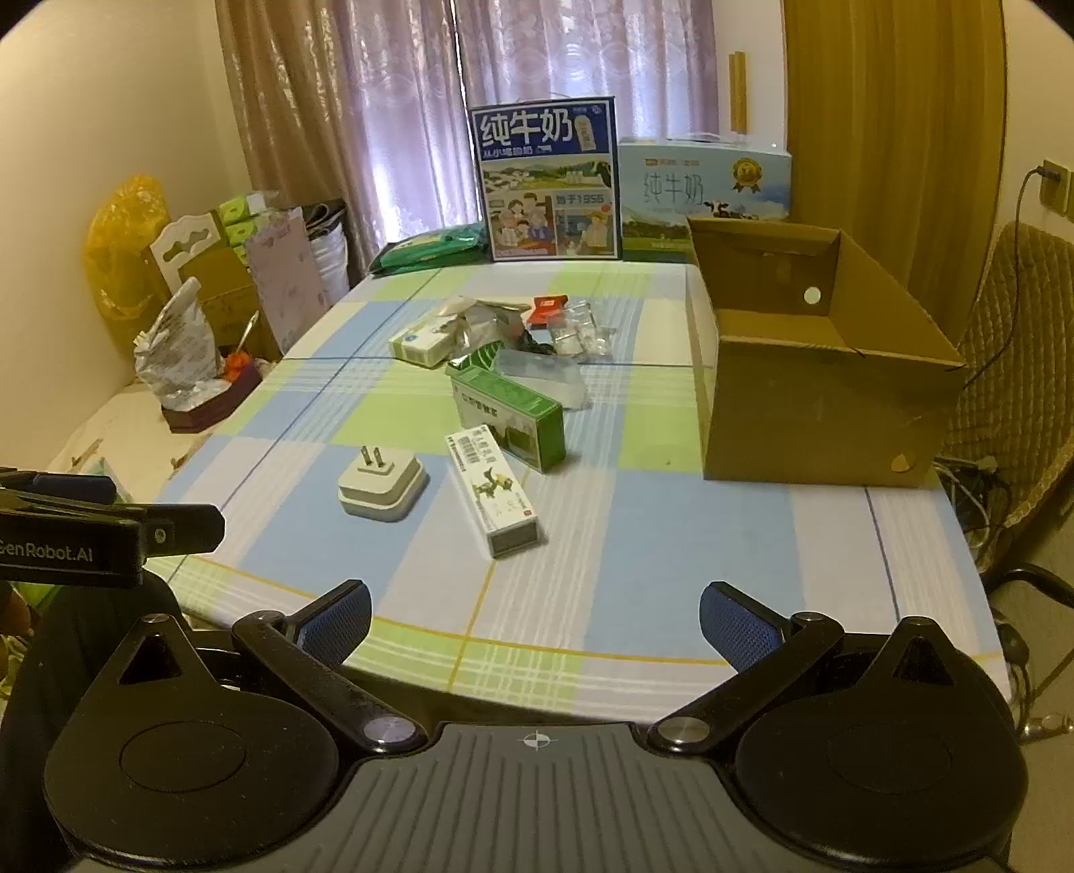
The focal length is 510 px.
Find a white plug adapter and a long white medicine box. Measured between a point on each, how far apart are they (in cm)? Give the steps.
White plug adapter: at (381, 485), depth ≈ 39.1 cm
Long white medicine box: at (492, 492), depth ≈ 37.4 cm
Difference in the image plane ≈ 9.1 cm
Depth difference = 39.1 − 37.4 = 1.7 cm
Total distance = √(difference in the image plane² + depth difference²) = √(9.1² + 1.7²) = 9.3 cm
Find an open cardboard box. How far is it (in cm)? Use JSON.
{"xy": [806, 363], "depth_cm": 30.8}
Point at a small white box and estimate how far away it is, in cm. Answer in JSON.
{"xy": [420, 344], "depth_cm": 57.9}
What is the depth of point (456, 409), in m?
0.512
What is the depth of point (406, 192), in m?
1.635
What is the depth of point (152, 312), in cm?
126.0
